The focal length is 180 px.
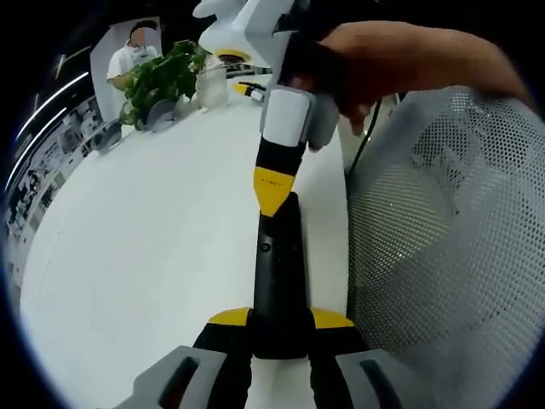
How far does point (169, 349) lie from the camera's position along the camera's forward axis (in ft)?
0.303

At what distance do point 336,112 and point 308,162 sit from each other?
14.2 cm

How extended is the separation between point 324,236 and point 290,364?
11.2 centimetres

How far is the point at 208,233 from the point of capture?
164 mm

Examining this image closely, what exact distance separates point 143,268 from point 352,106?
0.230 metres

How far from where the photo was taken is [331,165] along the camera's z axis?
0.757 ft

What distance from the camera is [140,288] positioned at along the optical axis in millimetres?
123

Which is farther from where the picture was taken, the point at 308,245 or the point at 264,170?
the point at 308,245

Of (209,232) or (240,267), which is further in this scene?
(209,232)

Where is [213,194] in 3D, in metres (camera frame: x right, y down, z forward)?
(-0.080, -0.027, 0.198)

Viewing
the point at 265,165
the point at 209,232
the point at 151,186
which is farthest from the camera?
the point at 151,186

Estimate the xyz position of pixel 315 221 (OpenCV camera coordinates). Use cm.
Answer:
(3.2, 0.4, 17.1)

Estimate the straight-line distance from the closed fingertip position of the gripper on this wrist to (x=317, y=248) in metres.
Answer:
0.050

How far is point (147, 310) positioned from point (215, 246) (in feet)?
0.302

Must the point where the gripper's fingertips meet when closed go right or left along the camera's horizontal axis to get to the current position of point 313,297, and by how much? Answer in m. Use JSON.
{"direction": "right", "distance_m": 0.027}

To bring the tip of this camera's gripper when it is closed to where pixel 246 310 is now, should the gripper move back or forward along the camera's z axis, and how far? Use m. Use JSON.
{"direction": "back", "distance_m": 0.027}

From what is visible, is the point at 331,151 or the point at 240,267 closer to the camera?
the point at 240,267

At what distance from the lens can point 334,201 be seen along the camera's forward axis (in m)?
0.188

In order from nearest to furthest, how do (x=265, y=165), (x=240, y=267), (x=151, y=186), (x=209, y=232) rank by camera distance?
(x=265, y=165), (x=240, y=267), (x=209, y=232), (x=151, y=186)

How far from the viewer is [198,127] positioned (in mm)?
346

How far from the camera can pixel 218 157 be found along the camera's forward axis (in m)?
0.250

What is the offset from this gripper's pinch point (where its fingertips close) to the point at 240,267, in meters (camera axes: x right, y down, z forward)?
(-0.031, -0.009, 0.018)

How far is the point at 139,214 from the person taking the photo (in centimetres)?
18.2

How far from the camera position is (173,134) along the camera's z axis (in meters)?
0.341

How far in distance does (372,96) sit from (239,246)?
0.529 feet

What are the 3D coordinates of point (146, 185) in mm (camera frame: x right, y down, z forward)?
(-210, -51, 219)

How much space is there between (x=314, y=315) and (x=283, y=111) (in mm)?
113
